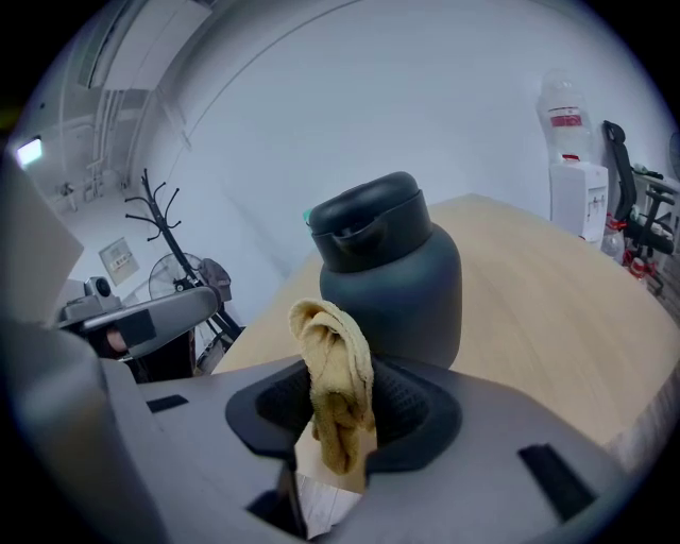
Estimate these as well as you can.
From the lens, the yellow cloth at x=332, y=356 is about 9 cm away.
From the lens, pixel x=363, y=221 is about 9 cm away.
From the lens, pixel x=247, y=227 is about 120 cm away.
